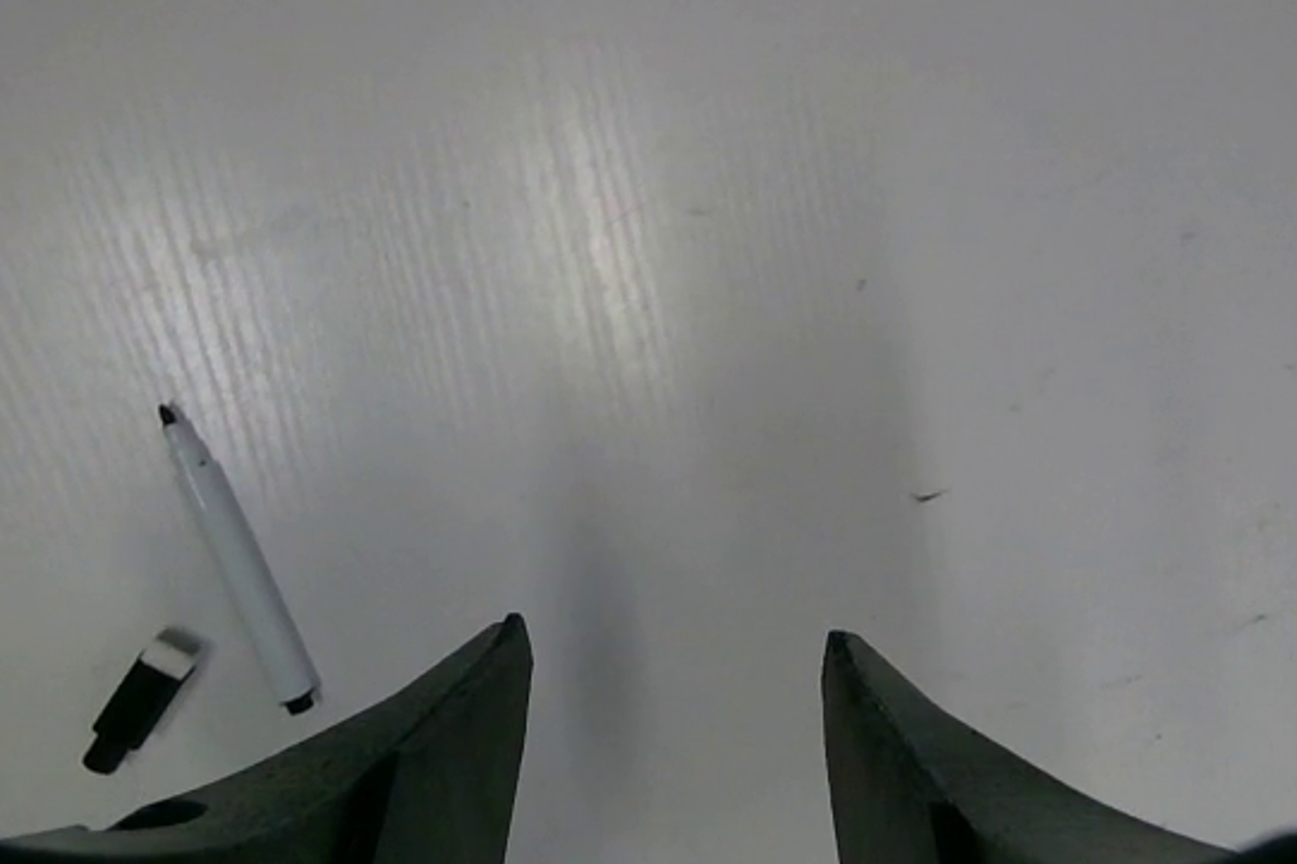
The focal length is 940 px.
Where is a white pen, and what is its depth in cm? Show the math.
Location: (221, 518)
Endpoints: (168, 402), (307, 709)
Size in pixels = √((307 − 168)² + (709 − 402)²) = 337 px
True size ≈ 9.0 cm
Distance = focal length × true size / size in pixels = 940 × 9.0 / 337 = 25.1 cm
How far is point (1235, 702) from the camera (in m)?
0.348
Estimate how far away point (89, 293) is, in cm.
22.9
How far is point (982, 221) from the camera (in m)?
0.284
